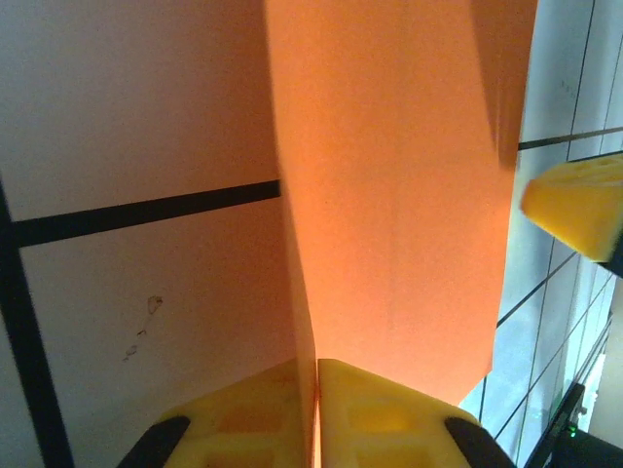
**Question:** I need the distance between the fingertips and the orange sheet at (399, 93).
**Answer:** The gap between the jaw tips and the orange sheet is about 3.3 inches.

